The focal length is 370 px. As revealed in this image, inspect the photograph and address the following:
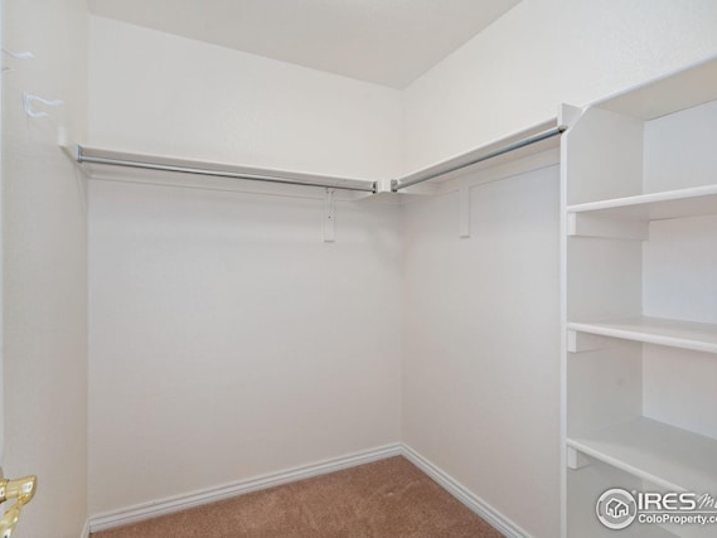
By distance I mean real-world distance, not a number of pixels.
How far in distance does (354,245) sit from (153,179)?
1.24 m

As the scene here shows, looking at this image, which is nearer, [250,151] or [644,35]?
[644,35]

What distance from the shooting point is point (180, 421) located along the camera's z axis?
2.00 metres

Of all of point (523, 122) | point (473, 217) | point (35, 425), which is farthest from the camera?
point (473, 217)

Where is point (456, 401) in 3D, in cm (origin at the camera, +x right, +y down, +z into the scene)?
(58, 78, 219)

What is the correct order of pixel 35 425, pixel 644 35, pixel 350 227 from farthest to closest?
1. pixel 350 227
2. pixel 644 35
3. pixel 35 425

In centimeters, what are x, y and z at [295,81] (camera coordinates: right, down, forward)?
(-40, -118, 230)

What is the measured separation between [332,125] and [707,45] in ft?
5.84

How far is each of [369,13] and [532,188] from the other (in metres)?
1.17

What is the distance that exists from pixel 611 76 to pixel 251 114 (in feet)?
5.83

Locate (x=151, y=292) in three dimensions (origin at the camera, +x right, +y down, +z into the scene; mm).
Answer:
(-1105, 128, 1934)

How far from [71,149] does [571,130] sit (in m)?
1.81

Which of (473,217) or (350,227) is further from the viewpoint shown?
(350,227)

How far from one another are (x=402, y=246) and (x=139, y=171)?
1680 mm

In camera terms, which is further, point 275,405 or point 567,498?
point 275,405

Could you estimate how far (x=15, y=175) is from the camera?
0.92m

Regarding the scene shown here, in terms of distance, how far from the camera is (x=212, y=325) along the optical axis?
2079 millimetres

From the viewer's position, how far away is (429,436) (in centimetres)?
241

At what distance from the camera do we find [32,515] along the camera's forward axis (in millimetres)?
997

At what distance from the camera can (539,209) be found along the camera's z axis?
5.65 feet

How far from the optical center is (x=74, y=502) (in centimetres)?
154

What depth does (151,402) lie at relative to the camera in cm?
194

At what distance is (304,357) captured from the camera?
2.32 metres
